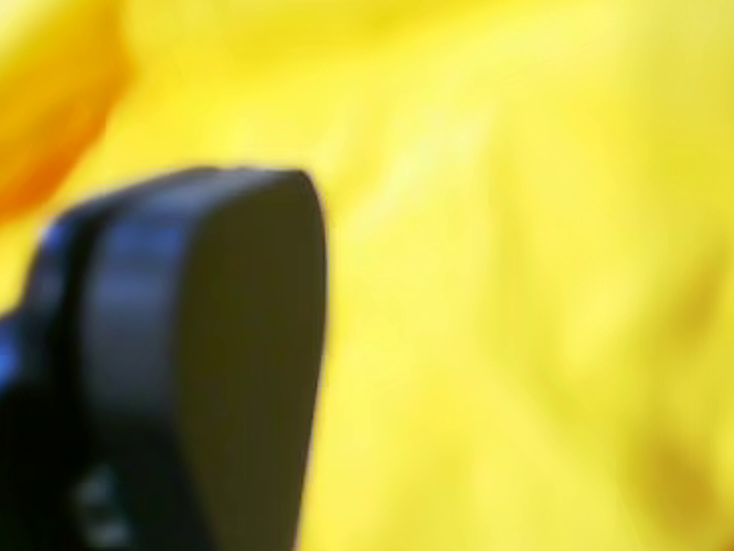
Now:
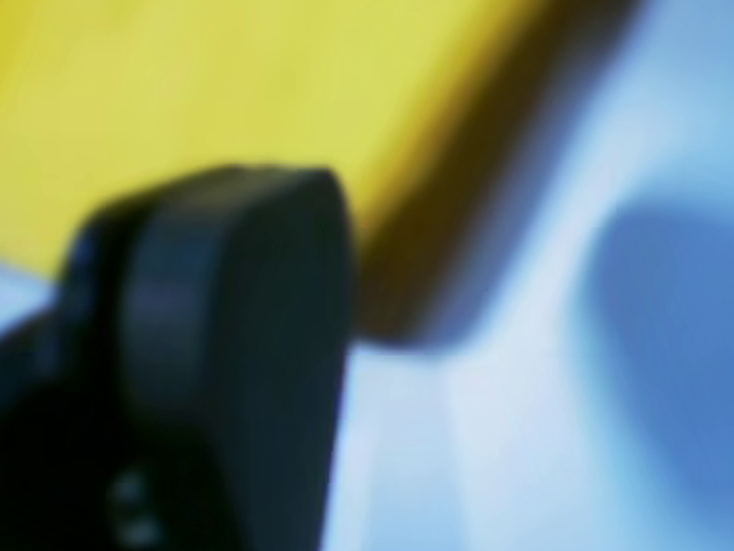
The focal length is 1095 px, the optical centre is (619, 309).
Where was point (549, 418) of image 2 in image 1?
out of view
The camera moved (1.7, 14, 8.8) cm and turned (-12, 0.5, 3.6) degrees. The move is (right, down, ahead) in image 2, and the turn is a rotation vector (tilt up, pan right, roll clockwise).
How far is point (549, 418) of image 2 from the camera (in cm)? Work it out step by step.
In image 1: out of view, so can't triangulate
Depth ≈ 14.2 cm
